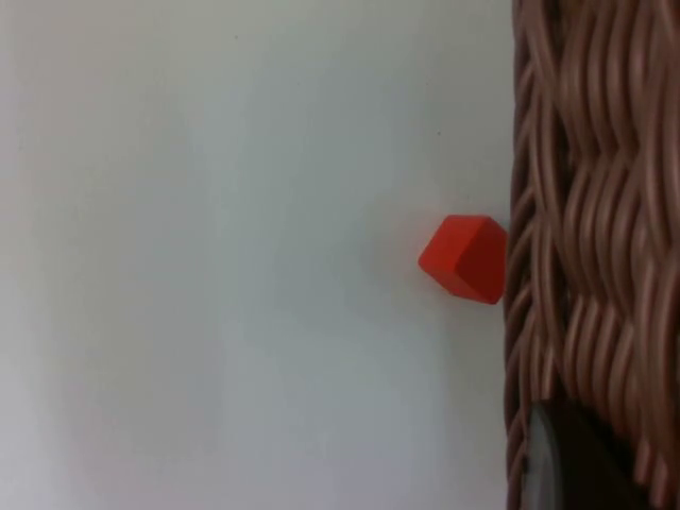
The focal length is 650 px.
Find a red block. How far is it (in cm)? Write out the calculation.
Position in the image: (464, 258)
Opposite edges: (460, 297), (464, 216)
Size in pixels = sqrt((464 - 460)**2 + (297 - 216)**2) = 81 px
Physical size ~ 3.9 cm
Depth = focal length * physical size / size in pixels = 650 * 3.9 / 81 = 31.3 cm
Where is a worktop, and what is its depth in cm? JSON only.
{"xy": [214, 267], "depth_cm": 27.4}
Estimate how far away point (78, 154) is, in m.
0.250
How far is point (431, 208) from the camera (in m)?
0.318
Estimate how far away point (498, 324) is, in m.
0.339
